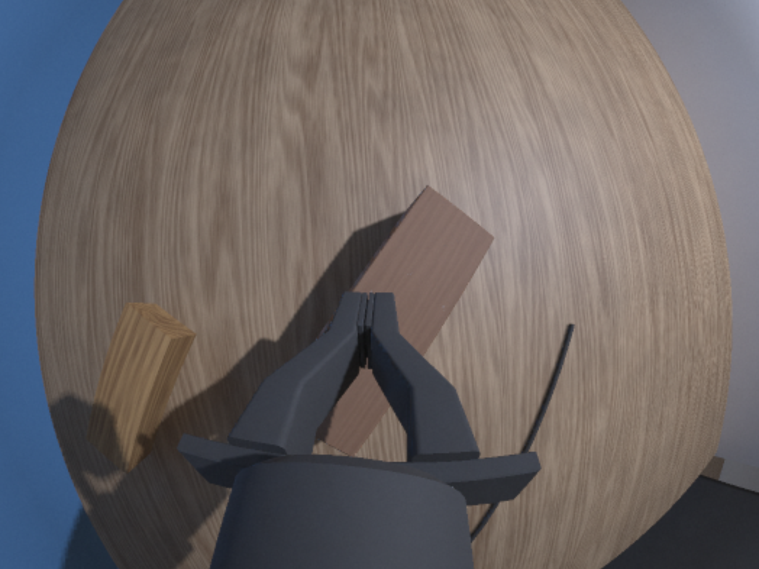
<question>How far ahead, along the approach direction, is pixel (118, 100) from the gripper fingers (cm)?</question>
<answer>10 centimetres</answer>
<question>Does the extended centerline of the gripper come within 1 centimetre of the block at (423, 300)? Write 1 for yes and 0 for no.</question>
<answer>0</answer>
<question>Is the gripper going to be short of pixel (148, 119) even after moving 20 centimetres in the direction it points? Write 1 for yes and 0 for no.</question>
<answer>0</answer>
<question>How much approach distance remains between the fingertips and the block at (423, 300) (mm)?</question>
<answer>16 millimetres</answer>
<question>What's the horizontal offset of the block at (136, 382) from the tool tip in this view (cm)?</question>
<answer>13 centimetres to the left</answer>
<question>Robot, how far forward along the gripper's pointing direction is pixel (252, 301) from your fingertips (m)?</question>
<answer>0.04 metres</answer>
